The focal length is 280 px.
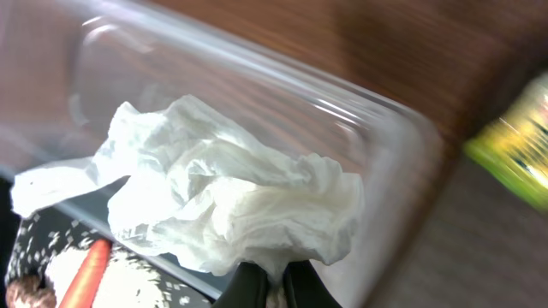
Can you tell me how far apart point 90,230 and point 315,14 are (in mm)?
306

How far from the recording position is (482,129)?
19.9 cm

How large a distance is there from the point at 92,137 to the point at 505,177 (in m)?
0.36

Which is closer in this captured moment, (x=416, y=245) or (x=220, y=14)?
(x=416, y=245)

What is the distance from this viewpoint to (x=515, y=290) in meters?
0.20

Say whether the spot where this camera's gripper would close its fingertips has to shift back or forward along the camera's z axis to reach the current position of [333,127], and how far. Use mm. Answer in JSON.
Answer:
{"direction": "forward", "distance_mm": 129}

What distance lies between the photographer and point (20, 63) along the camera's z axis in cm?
29.8

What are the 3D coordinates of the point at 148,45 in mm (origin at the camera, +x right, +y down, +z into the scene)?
(-119, -102, 259)

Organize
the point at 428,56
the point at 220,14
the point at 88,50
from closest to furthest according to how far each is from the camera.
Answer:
the point at 428,56
the point at 220,14
the point at 88,50

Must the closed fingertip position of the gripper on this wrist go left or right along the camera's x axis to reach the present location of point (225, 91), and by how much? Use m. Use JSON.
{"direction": "left", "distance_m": 0.043}

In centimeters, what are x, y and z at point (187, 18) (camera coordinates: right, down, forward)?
(-8.0, -12.2, 24.8)

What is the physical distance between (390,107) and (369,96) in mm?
18

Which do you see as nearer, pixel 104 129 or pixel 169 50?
pixel 169 50

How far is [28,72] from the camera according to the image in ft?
0.97

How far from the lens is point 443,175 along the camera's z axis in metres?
0.21

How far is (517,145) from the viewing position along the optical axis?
0.19 meters

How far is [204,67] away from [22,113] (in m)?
0.22

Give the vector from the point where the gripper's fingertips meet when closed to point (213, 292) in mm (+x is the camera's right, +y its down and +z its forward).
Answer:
(-57, 94, 161)

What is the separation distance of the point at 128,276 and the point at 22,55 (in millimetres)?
262

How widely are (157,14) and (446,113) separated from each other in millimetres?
261

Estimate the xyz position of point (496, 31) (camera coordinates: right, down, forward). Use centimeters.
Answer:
(15.5, -8.7, 19.3)

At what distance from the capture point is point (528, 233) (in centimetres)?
19.8

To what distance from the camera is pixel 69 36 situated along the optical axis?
0.28 metres

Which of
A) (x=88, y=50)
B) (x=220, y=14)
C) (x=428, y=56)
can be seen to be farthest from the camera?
(x=88, y=50)

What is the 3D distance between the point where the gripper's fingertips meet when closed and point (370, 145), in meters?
0.15

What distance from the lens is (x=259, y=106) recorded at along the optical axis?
0.782 ft

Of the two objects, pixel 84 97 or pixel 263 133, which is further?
pixel 84 97
